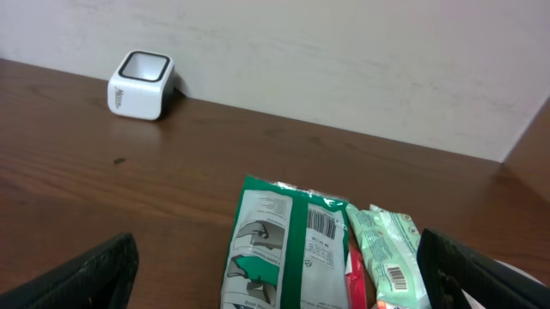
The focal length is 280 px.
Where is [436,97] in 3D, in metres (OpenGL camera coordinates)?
(0.350, 0.120, -0.592)

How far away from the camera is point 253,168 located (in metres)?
0.43

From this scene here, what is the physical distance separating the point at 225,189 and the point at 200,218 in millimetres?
63

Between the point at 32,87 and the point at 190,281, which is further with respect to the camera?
the point at 32,87

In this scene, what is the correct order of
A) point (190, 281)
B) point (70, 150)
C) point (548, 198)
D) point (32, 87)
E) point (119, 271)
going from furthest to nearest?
point (548, 198)
point (32, 87)
point (70, 150)
point (190, 281)
point (119, 271)

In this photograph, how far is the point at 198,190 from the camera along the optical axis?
364 mm

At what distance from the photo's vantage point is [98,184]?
1.104ft

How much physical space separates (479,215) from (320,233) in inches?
12.30

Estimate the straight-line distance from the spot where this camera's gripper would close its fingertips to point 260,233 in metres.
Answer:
0.19

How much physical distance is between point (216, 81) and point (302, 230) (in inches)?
15.93

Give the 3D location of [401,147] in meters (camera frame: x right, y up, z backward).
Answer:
(0.289, 0.014, -0.621)

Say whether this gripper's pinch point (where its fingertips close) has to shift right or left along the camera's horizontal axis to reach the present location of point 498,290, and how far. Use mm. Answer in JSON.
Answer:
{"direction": "right", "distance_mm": 51}

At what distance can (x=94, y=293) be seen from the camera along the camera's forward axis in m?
0.07

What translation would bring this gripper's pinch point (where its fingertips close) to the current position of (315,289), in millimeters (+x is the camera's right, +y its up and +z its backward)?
(41, -92, -164)

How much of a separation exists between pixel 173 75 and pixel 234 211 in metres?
0.33

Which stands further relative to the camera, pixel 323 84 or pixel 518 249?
pixel 323 84

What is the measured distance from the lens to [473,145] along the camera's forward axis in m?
0.64

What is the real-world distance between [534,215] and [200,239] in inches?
22.21

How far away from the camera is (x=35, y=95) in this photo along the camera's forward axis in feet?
1.60

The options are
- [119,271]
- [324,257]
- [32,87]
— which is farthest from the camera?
[32,87]

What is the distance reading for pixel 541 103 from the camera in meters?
0.59

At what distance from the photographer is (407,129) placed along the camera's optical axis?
0.63 meters

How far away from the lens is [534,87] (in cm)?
57.3

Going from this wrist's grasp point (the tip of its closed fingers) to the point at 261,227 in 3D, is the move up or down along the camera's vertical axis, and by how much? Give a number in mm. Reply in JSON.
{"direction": "down", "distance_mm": 43}

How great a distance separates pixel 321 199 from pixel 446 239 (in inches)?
11.00

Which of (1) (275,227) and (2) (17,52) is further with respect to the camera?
(2) (17,52)

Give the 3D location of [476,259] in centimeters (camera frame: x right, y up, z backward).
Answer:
(5.3, -2.7, -7.1)
